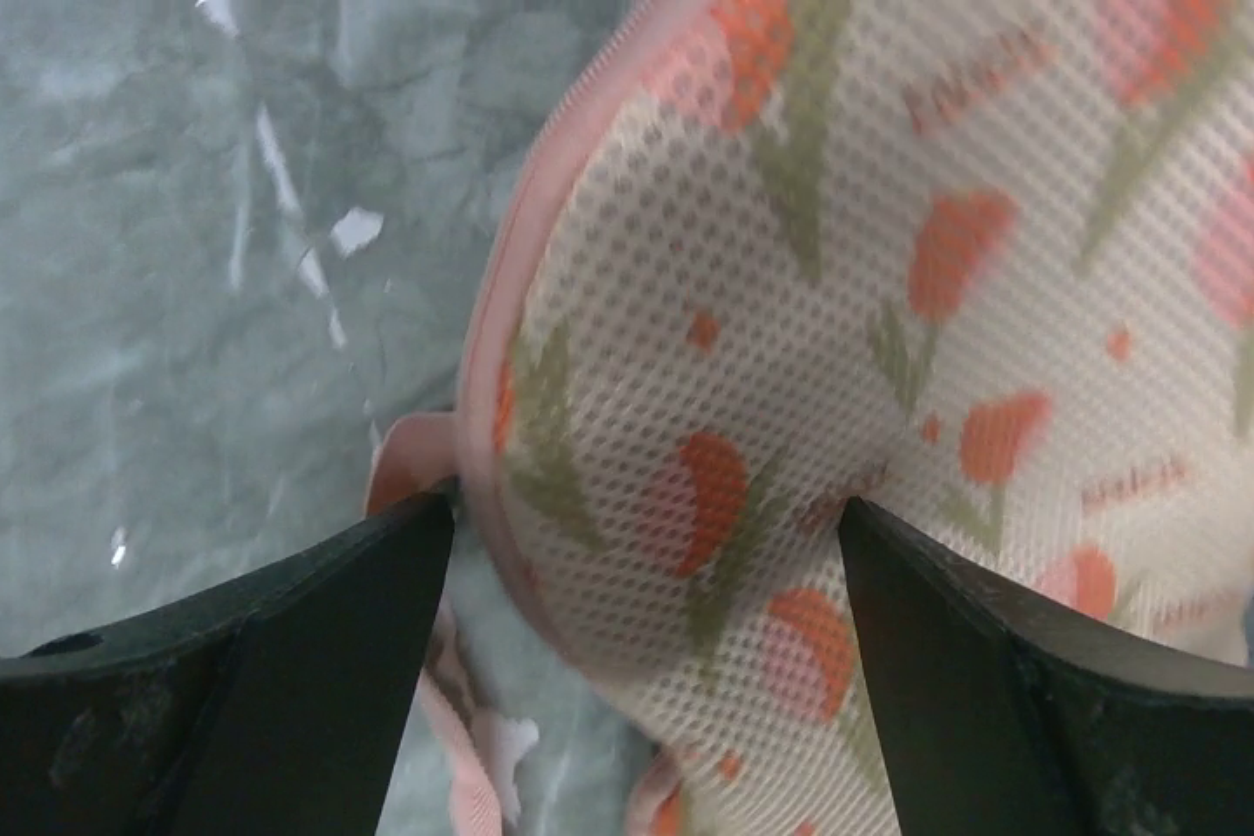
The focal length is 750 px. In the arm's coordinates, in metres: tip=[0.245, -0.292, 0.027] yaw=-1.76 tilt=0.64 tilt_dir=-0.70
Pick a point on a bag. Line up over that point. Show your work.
Bag: pixel (983, 314)
Where the gripper would land: (642, 511)
Gap right in the picture ≈ 0.051 m
Gap up in the picture ≈ 0.042 m
Picture right, in the arm's axes = (cos(yaw), sin(yaw)) = (cos(-1.76), sin(-1.76)) = (-0.188, -0.982)
Picture up, in the arm's axes = (-sin(yaw), cos(yaw)) = (0.982, -0.188)
Move = gap right × picture right + gap up × picture up = 0.051 × (-0.188, -0.982) + 0.042 × (0.982, -0.188) = (0.032, -0.058) m
Target = tip + move = (0.245, -0.292) + (0.032, -0.058) = (0.277, -0.350) m
Distance to move = √(0.032² + (-0.058)²) = 0.066 m
Lined up to begin with (within 0.02 m)? 0.066 ≥ 0.02, so no
